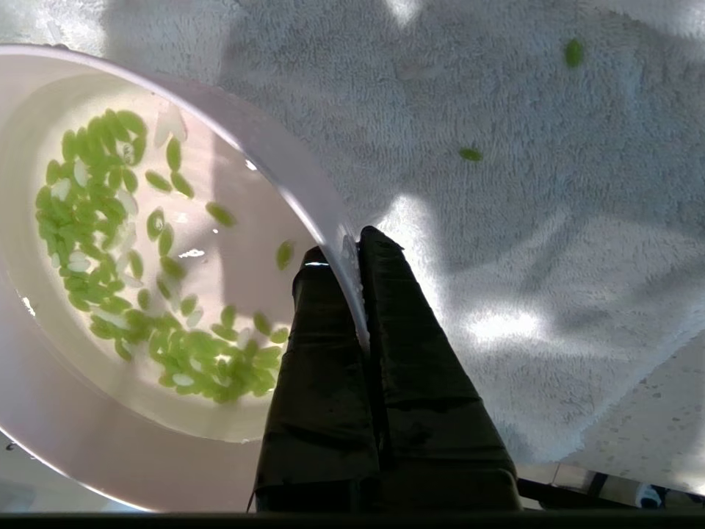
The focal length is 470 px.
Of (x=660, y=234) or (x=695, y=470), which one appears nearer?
(x=660, y=234)

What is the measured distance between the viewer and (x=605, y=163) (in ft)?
0.522

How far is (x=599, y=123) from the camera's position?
0.506ft

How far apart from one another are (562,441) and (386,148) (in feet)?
0.479

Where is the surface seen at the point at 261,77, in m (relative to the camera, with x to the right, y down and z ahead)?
(-0.033, -0.068, 0.170)

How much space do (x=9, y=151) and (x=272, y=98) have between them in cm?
8.8

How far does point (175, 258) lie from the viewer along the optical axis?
0.516 feet

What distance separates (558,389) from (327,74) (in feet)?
0.504

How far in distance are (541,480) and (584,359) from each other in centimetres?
9.2

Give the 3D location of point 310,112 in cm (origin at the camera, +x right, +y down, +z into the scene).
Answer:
(-1.5, -5.5, 17.2)

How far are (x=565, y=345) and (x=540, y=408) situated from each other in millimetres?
32

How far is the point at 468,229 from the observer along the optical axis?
182mm

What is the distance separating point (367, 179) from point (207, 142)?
0.068 metres

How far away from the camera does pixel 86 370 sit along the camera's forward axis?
0.588ft

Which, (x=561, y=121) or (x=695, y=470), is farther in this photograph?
(x=695, y=470)

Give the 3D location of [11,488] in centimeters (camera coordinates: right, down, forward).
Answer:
(-22.8, 15.0, 30.0)

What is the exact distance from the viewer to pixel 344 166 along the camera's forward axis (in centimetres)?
17.9

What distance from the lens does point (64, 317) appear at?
17.4cm

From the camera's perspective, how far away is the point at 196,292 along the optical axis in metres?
0.162

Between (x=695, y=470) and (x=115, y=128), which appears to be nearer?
(x=115, y=128)

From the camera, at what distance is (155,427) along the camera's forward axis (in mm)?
179
